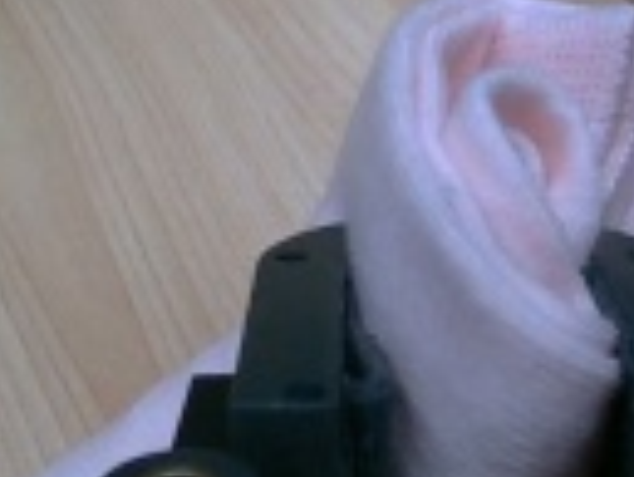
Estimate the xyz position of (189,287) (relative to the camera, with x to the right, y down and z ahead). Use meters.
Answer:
(-0.023, 0.009, 0.193)

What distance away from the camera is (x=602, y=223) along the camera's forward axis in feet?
0.324

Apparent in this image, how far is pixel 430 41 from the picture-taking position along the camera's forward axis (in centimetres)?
10.0

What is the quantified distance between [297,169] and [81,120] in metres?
0.046

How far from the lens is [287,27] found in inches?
9.07

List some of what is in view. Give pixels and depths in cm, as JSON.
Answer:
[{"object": "rolled pink cloth", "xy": [498, 169], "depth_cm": 9.1}]

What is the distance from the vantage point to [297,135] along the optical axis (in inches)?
8.38

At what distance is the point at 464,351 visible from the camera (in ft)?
0.273

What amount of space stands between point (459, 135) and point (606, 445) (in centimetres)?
2.9

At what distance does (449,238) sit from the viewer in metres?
0.085

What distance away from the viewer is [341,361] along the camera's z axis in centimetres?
7.8

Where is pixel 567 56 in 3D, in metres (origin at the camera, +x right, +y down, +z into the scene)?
(0.025, -0.018, 0.107)

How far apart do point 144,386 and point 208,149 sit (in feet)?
0.172

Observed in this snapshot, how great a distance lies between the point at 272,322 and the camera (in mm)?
83
